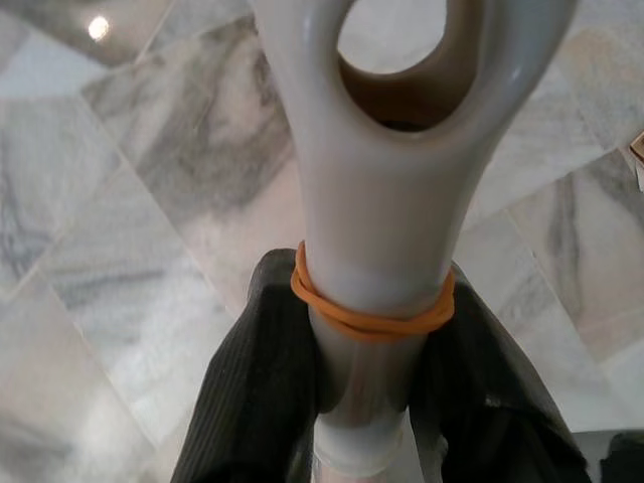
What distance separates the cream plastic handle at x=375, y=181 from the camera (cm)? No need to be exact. I'd estimate 6 cm.
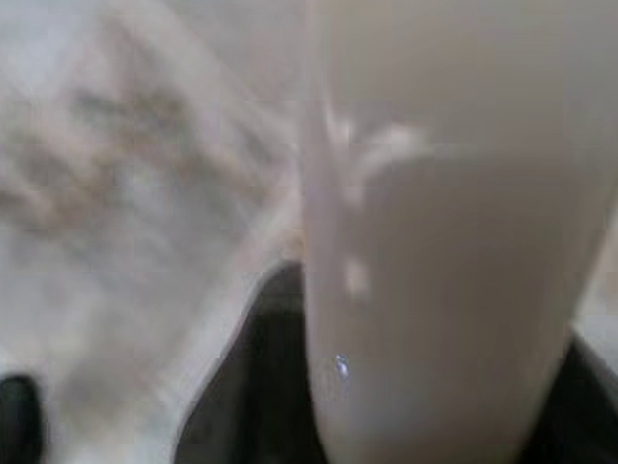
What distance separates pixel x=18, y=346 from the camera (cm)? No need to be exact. I'd estimate 64 cm.
